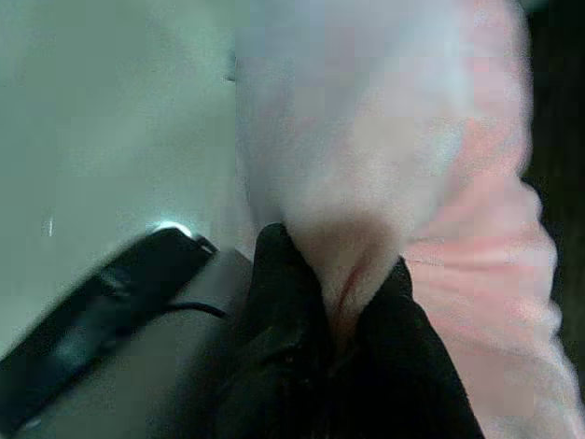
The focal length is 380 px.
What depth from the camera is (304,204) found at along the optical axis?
69 mm

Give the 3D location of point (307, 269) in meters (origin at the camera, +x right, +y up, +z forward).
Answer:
(0.003, -0.008, 0.064)

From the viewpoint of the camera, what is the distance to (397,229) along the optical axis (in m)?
0.065

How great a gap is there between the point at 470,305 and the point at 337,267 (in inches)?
2.61

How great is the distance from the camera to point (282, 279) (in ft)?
0.201

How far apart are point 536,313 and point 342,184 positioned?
0.271 ft

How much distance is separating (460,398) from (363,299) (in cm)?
2.0

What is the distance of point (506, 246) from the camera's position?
11.5 centimetres

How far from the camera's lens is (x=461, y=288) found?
0.362 feet

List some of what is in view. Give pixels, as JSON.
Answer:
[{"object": "pink pillow", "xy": [389, 137]}]

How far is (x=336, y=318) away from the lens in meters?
0.061

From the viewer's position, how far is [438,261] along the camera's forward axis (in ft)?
0.365

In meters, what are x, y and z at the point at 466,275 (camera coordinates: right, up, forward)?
(0.052, -0.017, 0.112)

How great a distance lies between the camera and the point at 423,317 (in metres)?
0.060
